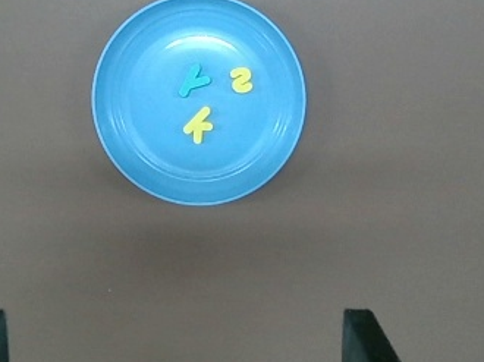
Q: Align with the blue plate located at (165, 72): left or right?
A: left
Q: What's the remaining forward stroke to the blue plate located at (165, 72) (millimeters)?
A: 380
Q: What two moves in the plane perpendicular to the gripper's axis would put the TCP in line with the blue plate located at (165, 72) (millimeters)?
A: 35 to the left, then 62 up
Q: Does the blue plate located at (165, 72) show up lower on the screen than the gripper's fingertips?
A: no
